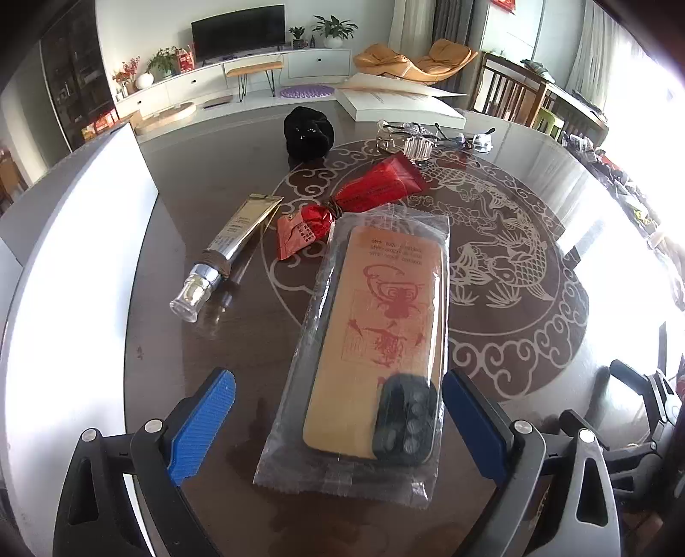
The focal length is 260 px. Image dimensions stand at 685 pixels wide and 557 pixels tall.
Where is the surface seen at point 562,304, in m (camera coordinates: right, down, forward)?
(0.213, 0.007, 0.180)

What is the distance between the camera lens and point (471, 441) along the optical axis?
0.251ft

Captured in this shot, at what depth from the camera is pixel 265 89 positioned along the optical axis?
1866 mm

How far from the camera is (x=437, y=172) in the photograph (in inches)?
10.44

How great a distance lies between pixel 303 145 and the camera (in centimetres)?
23.4

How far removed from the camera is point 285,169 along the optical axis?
25.4 centimetres

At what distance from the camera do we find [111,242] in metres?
0.15

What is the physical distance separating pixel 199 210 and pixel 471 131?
45.3cm

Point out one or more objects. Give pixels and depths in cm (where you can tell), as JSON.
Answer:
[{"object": "clear plastic bag", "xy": [373, 343]}, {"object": "small red packet", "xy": [302, 229], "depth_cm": 18.1}, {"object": "black pouch", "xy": [308, 133], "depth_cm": 22.2}, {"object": "white open box", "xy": [73, 240]}, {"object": "red tube", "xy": [377, 184], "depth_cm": 17.3}, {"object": "silver-gold tube", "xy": [227, 253], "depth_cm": 16.9}]

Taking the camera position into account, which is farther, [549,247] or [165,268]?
[549,247]

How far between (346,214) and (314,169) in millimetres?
94

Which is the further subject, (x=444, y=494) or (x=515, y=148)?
(x=515, y=148)

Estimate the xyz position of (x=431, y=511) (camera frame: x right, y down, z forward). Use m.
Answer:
(0.055, 0.122, 0.107)

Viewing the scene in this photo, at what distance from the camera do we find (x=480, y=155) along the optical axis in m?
0.31

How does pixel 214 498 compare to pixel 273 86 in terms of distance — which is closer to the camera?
pixel 214 498

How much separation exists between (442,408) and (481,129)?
0.51 m

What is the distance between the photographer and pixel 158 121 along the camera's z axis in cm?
152.6

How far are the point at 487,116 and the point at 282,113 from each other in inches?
18.81
